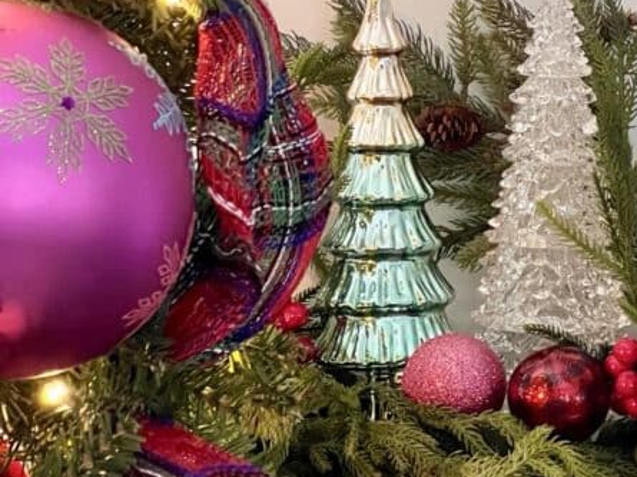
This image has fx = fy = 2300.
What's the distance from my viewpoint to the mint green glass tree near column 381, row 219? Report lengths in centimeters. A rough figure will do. About 138 cm
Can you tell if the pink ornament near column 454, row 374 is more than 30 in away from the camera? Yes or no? Yes
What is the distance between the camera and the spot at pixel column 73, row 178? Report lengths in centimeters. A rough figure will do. About 92 cm
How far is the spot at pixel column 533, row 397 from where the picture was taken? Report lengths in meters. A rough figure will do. About 1.32 m
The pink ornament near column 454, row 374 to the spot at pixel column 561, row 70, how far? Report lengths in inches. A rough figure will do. About 8 in
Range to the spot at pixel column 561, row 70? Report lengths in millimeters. About 1407 mm
